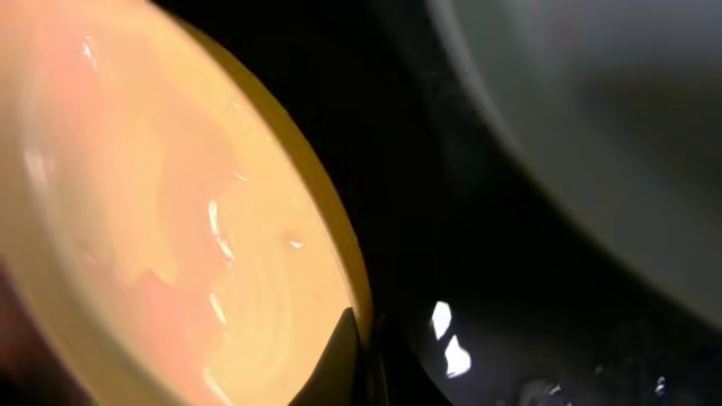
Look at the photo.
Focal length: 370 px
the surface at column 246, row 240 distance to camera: 5 inches
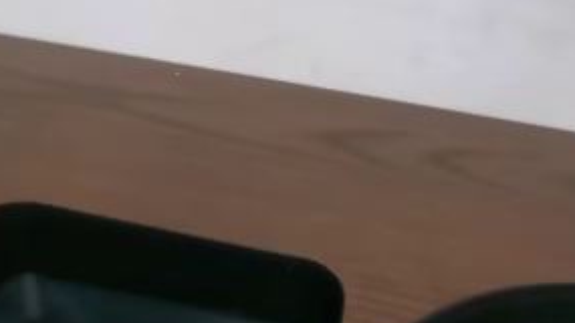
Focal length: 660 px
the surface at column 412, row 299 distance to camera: 15 inches
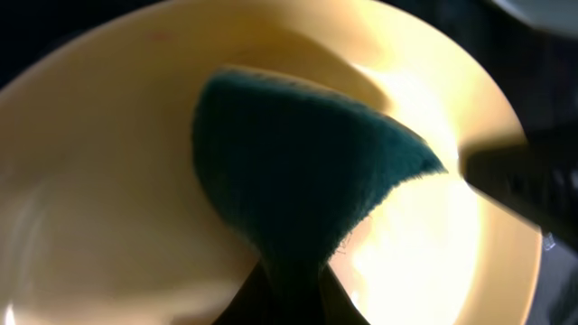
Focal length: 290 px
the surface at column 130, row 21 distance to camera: 3 inches
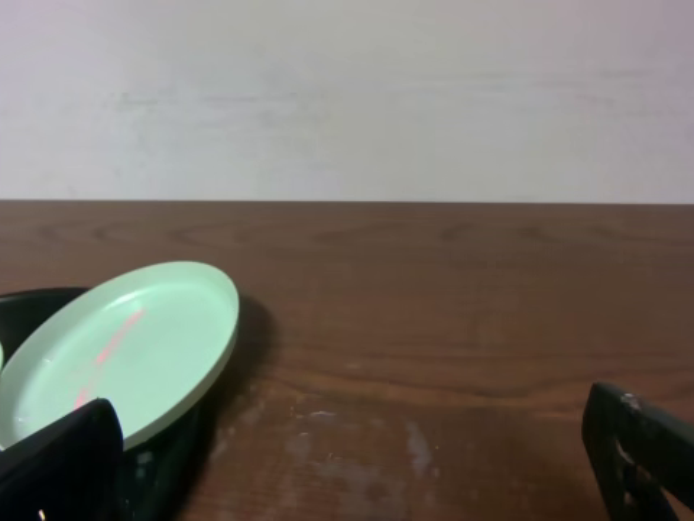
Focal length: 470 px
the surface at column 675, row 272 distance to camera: 18 inches
